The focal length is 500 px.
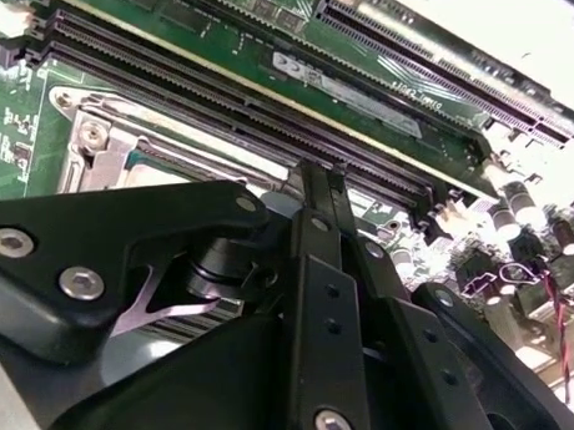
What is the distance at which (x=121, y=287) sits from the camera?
7.5 cm

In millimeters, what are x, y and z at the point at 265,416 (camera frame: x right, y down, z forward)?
(-3, 28, 68)

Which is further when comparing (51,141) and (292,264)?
(51,141)

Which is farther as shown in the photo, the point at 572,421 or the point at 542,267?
the point at 542,267

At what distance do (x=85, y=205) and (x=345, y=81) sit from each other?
3.42 inches

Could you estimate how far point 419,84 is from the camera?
0.500ft

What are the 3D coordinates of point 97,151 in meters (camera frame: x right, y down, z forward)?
(-0.066, -0.022, 0.170)

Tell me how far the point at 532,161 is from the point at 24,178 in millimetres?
184

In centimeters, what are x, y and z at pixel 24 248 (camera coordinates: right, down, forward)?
(-3.9, 0.5, 7.1)

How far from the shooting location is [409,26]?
7.1 centimetres

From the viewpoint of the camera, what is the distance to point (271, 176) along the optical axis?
17.6cm

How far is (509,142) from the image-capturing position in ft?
0.542

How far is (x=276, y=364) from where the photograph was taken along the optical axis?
0.076 meters

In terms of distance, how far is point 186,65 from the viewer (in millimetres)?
146

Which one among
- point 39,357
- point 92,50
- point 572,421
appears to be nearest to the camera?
point 39,357

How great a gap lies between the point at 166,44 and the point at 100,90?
5.6 cm

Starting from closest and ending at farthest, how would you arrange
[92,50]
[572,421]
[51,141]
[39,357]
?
1. [39,357]
2. [572,421]
3. [92,50]
4. [51,141]

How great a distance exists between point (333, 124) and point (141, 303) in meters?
0.064

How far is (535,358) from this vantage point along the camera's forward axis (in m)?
0.199

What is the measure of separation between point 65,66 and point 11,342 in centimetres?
11.0

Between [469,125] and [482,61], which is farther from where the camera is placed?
[469,125]

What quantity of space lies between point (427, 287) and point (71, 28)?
0.394ft

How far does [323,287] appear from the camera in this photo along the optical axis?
0.298 ft
